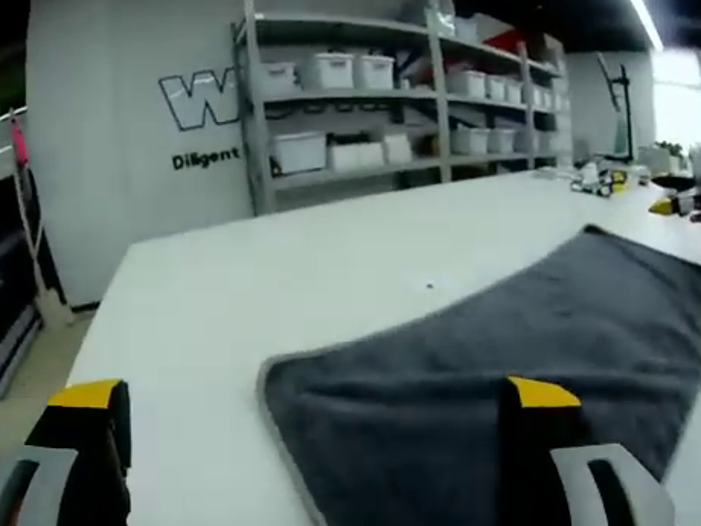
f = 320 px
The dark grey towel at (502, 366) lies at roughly 264 mm from the camera.
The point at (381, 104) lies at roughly 2791 mm from the camera.
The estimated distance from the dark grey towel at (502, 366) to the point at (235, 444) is 235 mm.
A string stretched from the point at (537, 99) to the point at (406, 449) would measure 4204 mm.
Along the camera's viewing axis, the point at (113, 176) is 1821 mm out.
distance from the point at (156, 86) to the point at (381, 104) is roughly 2002 mm
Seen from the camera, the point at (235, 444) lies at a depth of 211 mm.
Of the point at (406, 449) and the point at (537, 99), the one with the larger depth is the point at (537, 99).
